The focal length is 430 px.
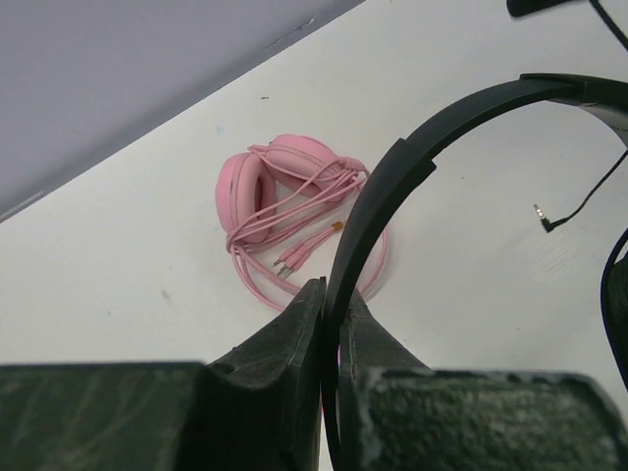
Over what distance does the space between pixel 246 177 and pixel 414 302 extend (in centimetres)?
23.1

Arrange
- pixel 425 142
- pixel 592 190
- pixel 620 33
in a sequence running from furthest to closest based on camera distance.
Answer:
pixel 620 33, pixel 592 190, pixel 425 142

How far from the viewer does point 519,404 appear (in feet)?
0.10

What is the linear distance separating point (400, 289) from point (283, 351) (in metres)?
0.41

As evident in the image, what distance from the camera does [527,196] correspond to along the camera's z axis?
490 mm

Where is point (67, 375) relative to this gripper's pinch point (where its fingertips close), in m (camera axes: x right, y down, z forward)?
(-0.028, -0.007, -0.113)

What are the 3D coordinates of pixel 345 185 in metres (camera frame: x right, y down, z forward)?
(0.038, -0.057, 0.489)

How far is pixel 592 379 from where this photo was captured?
390 mm

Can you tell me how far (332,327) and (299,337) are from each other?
17 mm

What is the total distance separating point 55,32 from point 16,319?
364 mm

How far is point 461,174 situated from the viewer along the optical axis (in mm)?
525

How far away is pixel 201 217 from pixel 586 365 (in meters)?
0.48

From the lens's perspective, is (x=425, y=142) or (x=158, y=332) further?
(x=158, y=332)

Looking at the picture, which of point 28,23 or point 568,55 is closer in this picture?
point 28,23

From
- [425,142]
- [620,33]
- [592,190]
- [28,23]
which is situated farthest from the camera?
[620,33]

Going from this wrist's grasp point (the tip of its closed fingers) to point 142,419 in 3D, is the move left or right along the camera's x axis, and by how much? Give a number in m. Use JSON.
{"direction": "left", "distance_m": 0.021}

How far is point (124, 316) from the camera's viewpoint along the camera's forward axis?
0.54m

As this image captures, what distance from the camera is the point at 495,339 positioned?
0.43 m

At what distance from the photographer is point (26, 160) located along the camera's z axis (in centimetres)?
64.1

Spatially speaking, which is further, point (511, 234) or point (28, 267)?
point (28, 267)

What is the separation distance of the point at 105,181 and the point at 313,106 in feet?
1.07

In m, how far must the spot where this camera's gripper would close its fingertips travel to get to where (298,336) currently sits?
0.06

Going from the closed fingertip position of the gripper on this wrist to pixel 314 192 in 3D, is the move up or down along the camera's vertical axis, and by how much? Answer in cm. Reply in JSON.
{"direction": "up", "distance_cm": 6.7}

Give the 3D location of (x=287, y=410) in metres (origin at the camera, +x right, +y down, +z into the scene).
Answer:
(-0.003, 0.023, 0.056)

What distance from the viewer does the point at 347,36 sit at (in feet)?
2.25

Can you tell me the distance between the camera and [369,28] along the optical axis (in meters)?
0.68

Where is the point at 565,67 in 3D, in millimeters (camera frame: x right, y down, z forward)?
(352, -235, 564)
